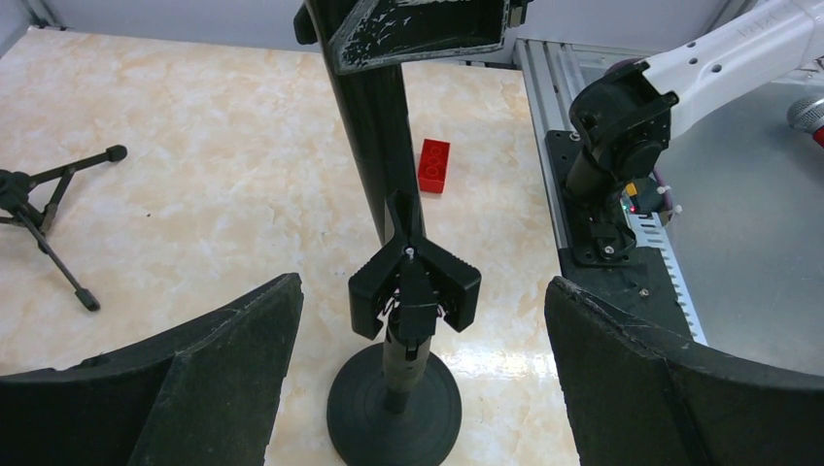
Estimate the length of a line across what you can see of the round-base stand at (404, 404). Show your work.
True size ~ 10.9 cm
Endpoints: (327, 404), (461, 404)
Apparent size = 461 - 327 = 134 px
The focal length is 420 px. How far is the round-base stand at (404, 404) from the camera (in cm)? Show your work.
Depth = focal length * true size / apparent size = 420 * 10.9 / 134 = 34.2 cm
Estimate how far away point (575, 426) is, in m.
0.118
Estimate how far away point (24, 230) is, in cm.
41.0
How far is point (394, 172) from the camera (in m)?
0.232
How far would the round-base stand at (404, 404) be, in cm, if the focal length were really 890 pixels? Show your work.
Depth = focal length * true size / apparent size = 890 * 10.9 / 134 = 72.4 cm
